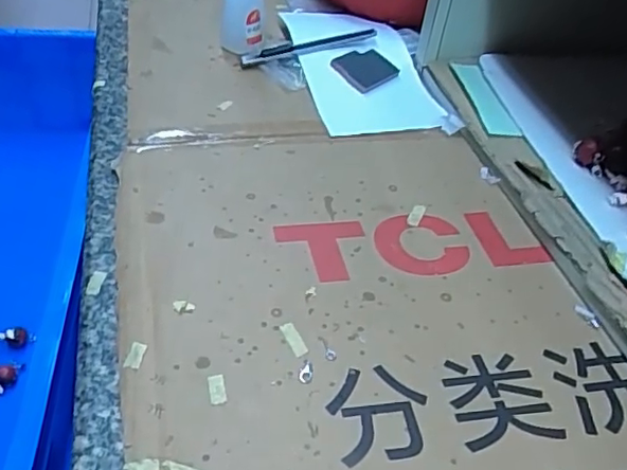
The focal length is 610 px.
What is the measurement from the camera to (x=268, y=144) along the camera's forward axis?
45.0cm

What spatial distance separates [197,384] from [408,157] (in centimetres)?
24.7

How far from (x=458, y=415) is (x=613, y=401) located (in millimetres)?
84

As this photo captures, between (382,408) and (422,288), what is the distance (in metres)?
0.087

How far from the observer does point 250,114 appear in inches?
18.67

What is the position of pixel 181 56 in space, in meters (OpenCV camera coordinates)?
(-0.122, -0.165, 0.555)

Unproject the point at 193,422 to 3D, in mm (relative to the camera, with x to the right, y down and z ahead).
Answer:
(-56, 88, 280)

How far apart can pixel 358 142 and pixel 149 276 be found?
0.202 meters

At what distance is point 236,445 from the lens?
0.274 meters

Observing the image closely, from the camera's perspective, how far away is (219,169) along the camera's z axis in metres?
0.422

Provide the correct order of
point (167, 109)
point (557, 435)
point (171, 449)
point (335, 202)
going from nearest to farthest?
point (171, 449)
point (557, 435)
point (335, 202)
point (167, 109)

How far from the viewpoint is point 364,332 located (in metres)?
0.331

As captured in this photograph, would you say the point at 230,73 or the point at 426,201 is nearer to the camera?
the point at 426,201

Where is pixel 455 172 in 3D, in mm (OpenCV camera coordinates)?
(104, -46, 453)

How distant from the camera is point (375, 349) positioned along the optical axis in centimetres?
32.4

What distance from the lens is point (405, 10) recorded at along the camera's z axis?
606 mm

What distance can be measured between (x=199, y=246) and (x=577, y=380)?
221 mm

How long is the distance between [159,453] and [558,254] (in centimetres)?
26.0

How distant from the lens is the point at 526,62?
1.862 ft

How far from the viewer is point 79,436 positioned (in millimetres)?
276

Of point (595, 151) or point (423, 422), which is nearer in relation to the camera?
point (423, 422)

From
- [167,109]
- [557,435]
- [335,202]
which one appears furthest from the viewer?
[167,109]

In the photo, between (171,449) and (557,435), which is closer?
(171,449)
